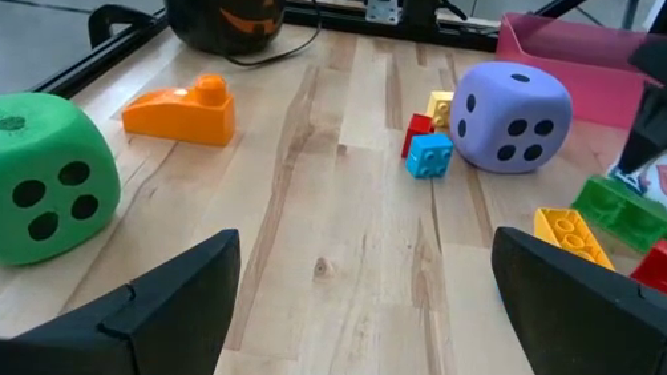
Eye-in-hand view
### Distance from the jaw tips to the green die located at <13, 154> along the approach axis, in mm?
About 118 millimeters.

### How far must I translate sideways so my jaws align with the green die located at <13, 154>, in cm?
It's 17.9 centimeters left.

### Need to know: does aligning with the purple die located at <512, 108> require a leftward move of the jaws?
no

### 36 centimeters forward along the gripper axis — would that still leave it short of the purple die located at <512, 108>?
no

